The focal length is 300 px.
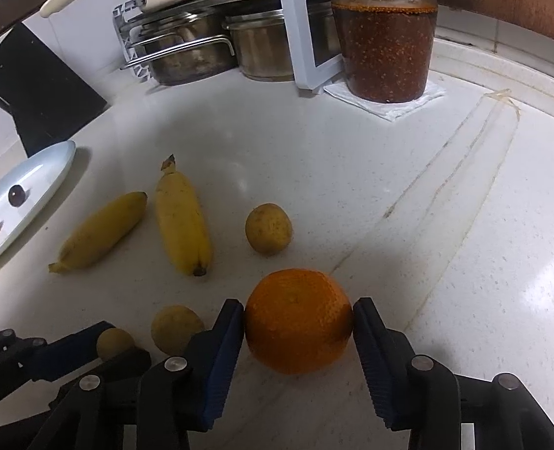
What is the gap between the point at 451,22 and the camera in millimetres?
267

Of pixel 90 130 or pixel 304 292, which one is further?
pixel 90 130

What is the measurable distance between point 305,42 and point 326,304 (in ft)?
0.803

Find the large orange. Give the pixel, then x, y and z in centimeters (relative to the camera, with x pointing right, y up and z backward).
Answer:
(298,321), at (0.8, -3.5, -10.5)

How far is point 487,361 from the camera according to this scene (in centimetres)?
10.6

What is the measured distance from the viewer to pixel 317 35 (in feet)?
0.848

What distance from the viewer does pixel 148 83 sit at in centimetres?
48.9

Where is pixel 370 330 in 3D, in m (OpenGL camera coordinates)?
(0.032, -0.036, -0.095)

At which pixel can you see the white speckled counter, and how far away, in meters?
(464, 280), 0.137 meters

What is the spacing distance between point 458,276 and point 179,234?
15.7cm

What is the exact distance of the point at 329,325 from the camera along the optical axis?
105 mm

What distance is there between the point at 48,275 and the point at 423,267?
27.9 centimetres

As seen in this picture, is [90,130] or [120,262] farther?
[90,130]

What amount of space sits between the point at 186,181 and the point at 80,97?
0.374m

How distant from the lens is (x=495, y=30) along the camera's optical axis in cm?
22.8

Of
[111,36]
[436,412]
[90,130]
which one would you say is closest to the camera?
[436,412]

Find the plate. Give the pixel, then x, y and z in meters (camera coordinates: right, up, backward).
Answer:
[41,171], at (-0.341, 0.076, -0.335)

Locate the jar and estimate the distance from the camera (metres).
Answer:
[384, 36], 0.212 metres

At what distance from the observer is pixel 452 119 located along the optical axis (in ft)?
0.778

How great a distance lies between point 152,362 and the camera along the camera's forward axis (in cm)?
14.1

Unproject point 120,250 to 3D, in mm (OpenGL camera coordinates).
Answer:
(-116, -19, -202)
